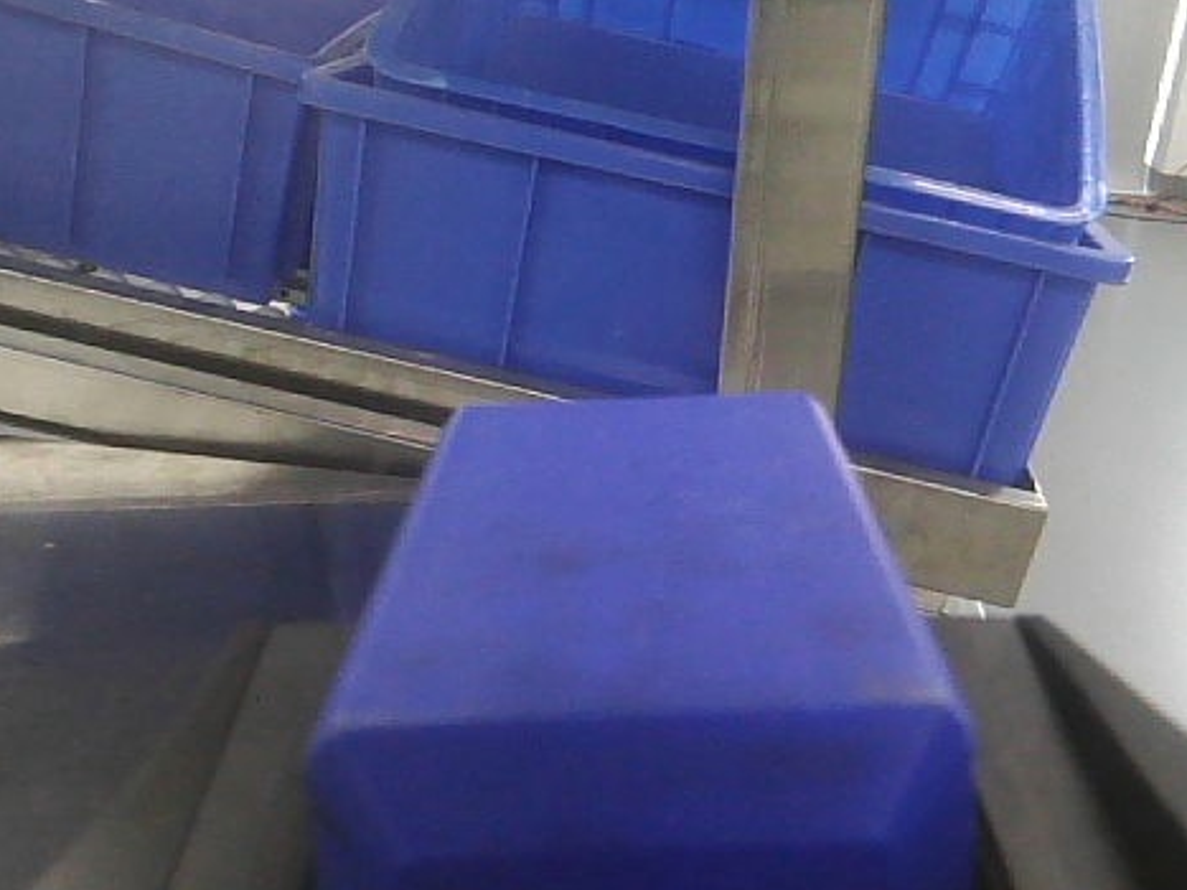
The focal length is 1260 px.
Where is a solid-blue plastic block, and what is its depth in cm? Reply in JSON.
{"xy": [644, 555], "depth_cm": 9.0}
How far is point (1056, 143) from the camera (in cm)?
76.1
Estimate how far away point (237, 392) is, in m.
0.707
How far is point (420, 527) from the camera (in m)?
0.096
